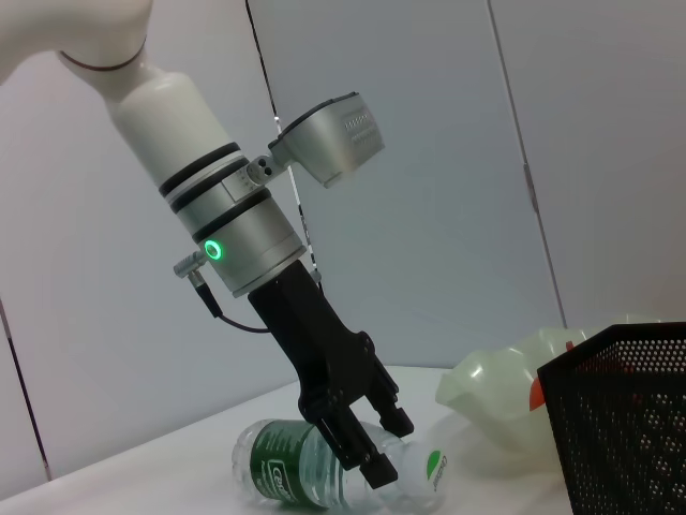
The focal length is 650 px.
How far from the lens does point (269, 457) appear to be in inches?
18.71

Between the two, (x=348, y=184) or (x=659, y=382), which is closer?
(x=659, y=382)

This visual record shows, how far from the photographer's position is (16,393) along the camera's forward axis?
2.481 feet

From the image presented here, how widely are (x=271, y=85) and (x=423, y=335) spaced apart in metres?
0.427

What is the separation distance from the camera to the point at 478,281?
718mm

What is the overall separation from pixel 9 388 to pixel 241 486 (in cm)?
39.7

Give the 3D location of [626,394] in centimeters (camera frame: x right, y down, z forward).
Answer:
(11.3, 5.5, 26.8)

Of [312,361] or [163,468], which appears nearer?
[312,361]

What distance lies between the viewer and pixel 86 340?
31.40 inches

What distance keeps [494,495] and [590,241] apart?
271 millimetres

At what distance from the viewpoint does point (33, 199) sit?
0.779m

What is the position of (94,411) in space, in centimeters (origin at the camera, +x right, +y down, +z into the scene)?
(-31.0, 18.6, 79.6)

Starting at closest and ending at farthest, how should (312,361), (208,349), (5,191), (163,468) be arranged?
(312,361), (163,468), (5,191), (208,349)

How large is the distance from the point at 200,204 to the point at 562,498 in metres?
0.284

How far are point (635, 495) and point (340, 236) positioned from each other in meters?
0.651

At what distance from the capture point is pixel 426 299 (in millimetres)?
792

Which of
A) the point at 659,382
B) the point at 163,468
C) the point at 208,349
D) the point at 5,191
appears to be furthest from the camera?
the point at 208,349

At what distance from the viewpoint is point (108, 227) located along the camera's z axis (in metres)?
0.821

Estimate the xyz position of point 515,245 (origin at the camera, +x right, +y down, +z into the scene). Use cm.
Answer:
(16.9, -1.4, 66.6)

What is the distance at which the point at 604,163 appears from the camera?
0.570 meters

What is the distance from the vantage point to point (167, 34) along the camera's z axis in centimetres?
87.8

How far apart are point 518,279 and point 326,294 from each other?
14.11 inches
